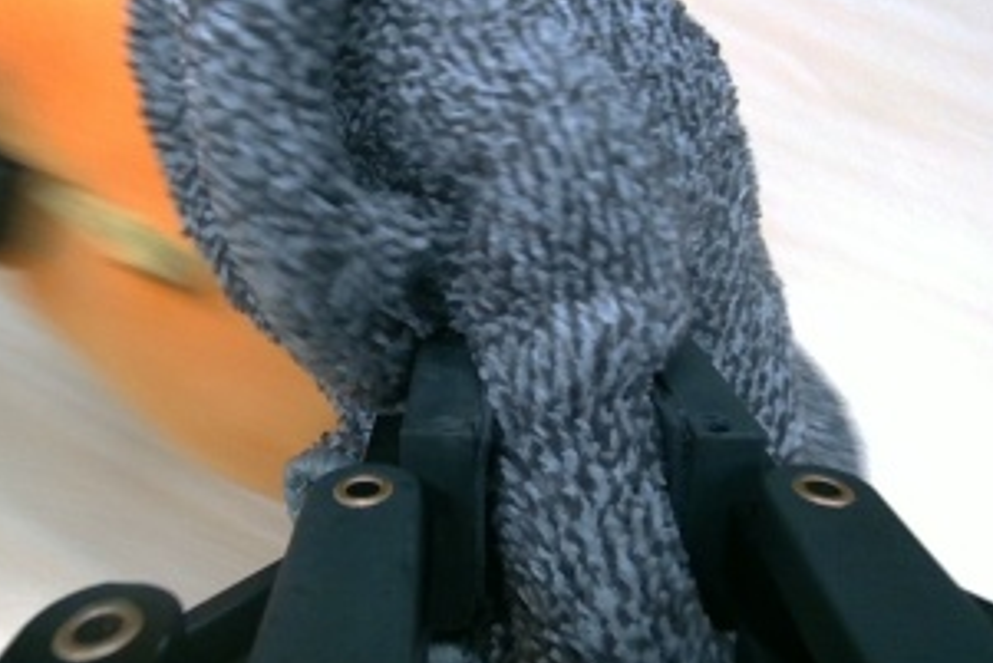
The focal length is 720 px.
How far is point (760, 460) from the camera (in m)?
0.073
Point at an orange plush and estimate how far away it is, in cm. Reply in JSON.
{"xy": [8, 1], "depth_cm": 10.0}
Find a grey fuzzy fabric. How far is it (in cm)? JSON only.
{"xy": [443, 103], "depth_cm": 7.8}
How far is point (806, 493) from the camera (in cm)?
7.0
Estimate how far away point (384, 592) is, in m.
0.057
